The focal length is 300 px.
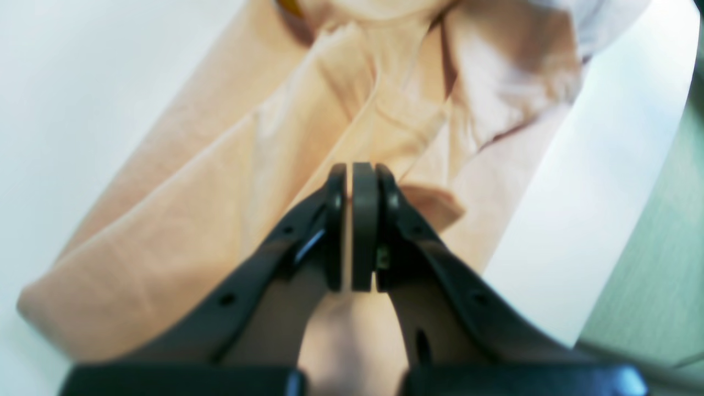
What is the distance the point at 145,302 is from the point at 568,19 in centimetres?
26.8

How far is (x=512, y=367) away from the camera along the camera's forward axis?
0.04 meters

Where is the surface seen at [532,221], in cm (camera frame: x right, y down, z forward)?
(10.4, 1.2, 17.7)

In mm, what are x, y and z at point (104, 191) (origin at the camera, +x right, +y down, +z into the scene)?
(-129, -5, 151)

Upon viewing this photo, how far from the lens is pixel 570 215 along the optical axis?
0.597ft

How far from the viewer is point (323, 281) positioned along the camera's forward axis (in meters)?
0.10

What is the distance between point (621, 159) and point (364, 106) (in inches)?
6.77

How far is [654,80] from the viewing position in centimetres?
20.3

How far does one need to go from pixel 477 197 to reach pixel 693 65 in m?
0.20

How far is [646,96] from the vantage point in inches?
7.90

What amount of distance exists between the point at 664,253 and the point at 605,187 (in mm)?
1230

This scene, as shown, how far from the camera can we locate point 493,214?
0.17 meters

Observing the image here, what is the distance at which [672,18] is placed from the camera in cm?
21.3

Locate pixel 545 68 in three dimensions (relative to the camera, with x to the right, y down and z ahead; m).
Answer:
(0.109, -0.077, 0.172)

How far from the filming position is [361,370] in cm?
15.4

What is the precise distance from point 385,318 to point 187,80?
168 millimetres

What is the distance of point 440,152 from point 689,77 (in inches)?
8.08

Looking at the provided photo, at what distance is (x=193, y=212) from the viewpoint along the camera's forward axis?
0.15 m
